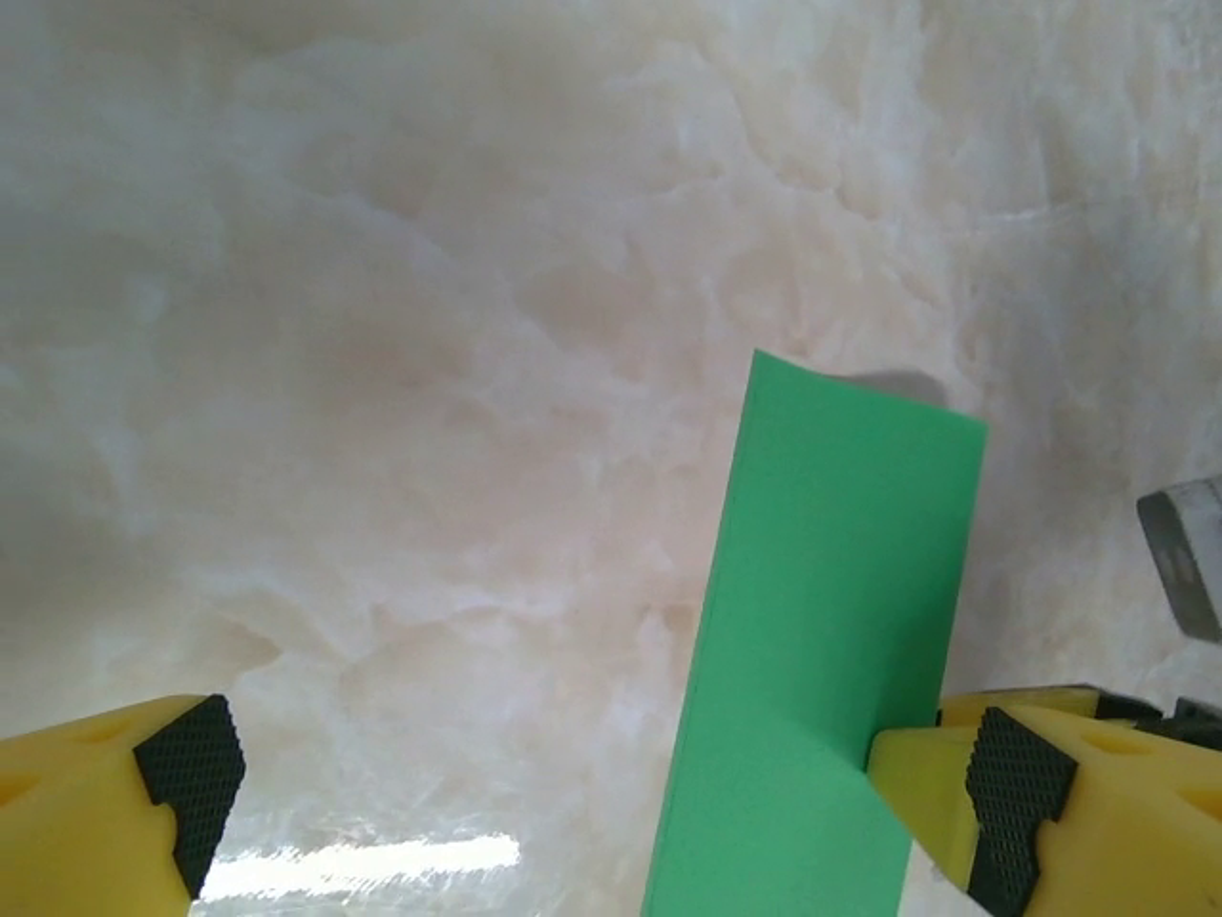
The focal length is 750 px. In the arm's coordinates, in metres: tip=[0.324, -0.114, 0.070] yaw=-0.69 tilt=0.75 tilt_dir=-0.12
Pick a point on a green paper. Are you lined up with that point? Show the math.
Green paper: at (850, 495)
Spot straight below the gripper: (411, 631)
Offset right in the image: about 0.130 m
Offset up in the image: about 0.017 m
Image right, in the arm's axes = (cos(yaw), sin(yaw)) = (cos(-0.69), sin(-0.69)) = (0.771, -0.637)
Image up, in the arm's axes = (-sin(yaw), cos(yaw)) = (0.637, 0.771)
Move = offset right * image right + offset up * image up = 0.130 * (0.771, -0.637) + 0.017 * (0.637, 0.771) = (0.111, -0.070) m
Goal = tip + move = (0.324, -0.114) + (0.111, -0.070) = (0.435, -0.184) m
Distance to move = sqrt(0.111^2 + (-0.070)^2) = 0.131 m
Lined up (within 0.02 m)? 0.131 >= 0.02, so no
